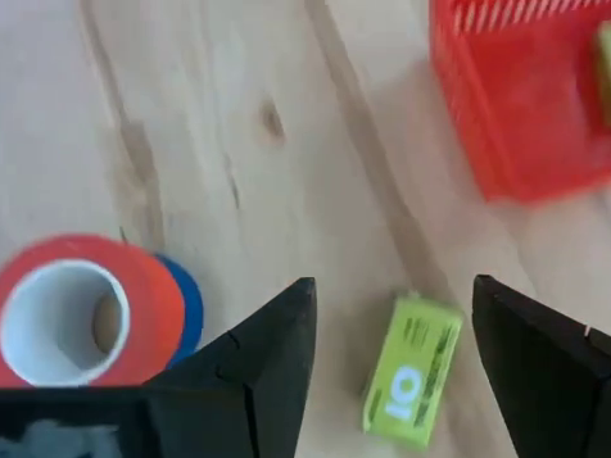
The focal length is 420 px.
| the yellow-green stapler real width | 29 millimeters |
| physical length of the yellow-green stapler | 58 millimeters |
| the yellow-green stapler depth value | 172 millimeters |
